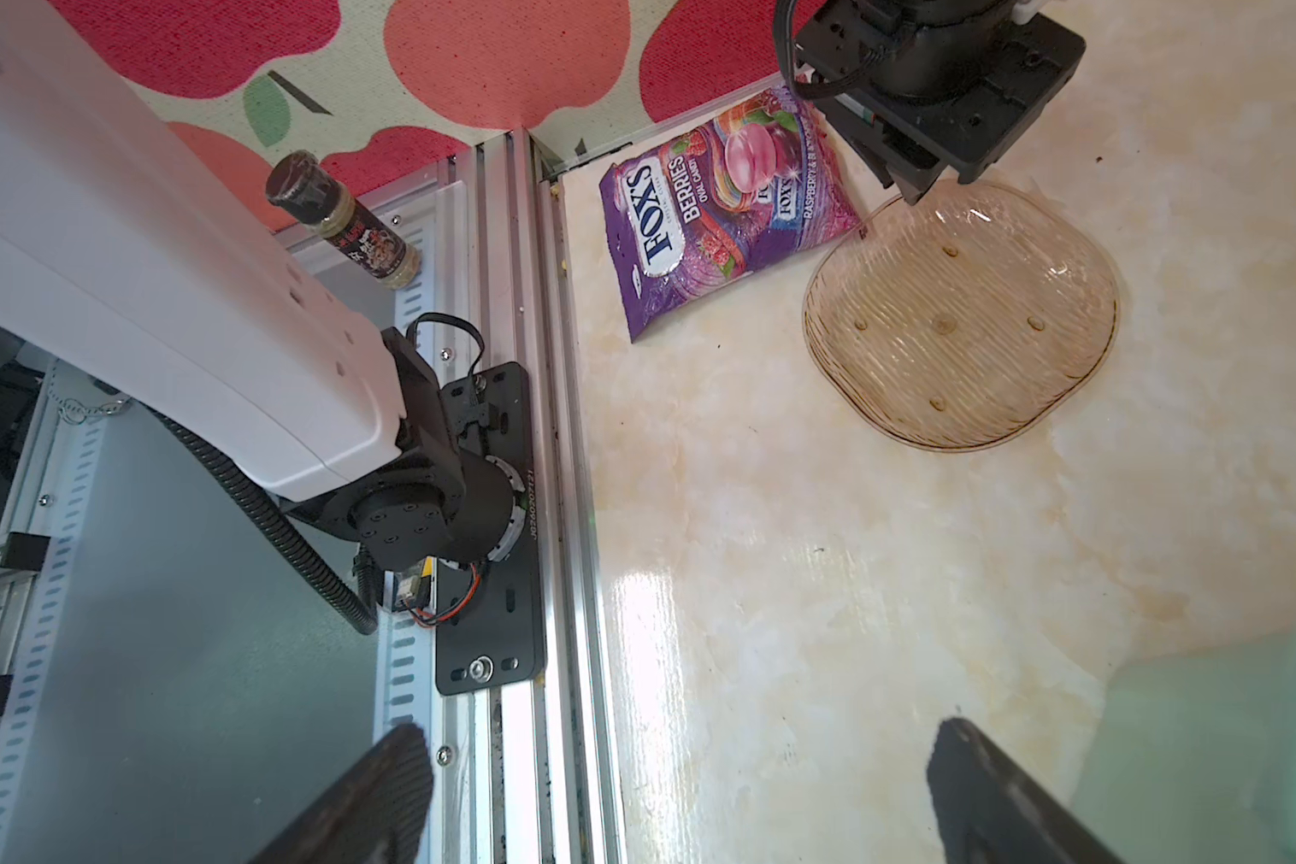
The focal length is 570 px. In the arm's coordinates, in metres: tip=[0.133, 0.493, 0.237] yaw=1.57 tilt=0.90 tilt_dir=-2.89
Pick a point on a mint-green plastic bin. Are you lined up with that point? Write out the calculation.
Mint-green plastic bin: pixel (1287, 778)
Going straight down, the gripper lands at: (803, 702)
Gap right in the image ≈ 0.097 m
Gap up in the image ≈ -0.004 m
Image right, in the arm's axes = (cos(yaw), sin(yaw)) = (cos(1.57), sin(1.57)) = (0.001, 1.000)
Image up, in the arm's axes = (-sin(yaw), cos(yaw)) = (-1.000, 0.001)
Move = gap right * image right + gap up * image up = 0.097 * (0.001, 1.000) + (-0.004) * (-1.000, 0.001) = (0.004, 0.097) m
Goal = tip + move = (0.133, 0.493) + (0.004, 0.097) = (0.137, 0.590) m
Distance to move = sqrt(0.004^2 + 0.097^2) = 0.097 m
Lined up (within 0.02 m)? 0.097 >= 0.02, so no
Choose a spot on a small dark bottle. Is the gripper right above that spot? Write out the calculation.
Small dark bottle: pixel (302, 186)
Going straight down, the gripper lands at: (803, 702)
Gap right in the image ≈ -0.298 m
Gap up in the image ≈ 0.300 m
Image right, in the arm's axes = (cos(yaw), sin(yaw)) = (cos(1.57), sin(1.57)) = (0.001, 1.000)
Image up, in the arm's axes = (-sin(yaw), cos(yaw)) = (-1.000, 0.001)
Move = gap right * image right + gap up * image up = -0.298 * (0.001, 1.000) + 0.300 * (-1.000, 0.001) = (-0.300, -0.298) m
Goal = tip + move = (0.133, 0.493) + (-0.300, -0.298) = (-0.167, 0.195) m
Distance to move = sqrt((-0.300)^2 + (-0.298)^2) = 0.423 m
Lined up (within 0.02 m)? 0.423 >= 0.02, so no
